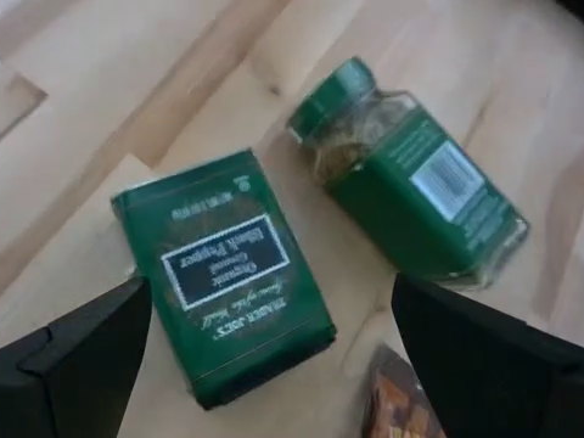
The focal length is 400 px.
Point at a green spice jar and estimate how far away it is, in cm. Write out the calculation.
Pixel: (410, 183)
Endpoints: (317, 86), (494, 279)
Apparent size = √((494 − 317)² + (279 − 86)²) = 262 px
Actual size ≈ 10.7 cm
Distance = focal length × actual size ÷ apparent size = 400 × 10.7 ÷ 262 = 16.3 cm
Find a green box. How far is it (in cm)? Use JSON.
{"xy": [229, 286], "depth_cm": 14.1}
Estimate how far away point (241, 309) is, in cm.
14.0
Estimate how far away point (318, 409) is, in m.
0.17
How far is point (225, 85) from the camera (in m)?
0.20
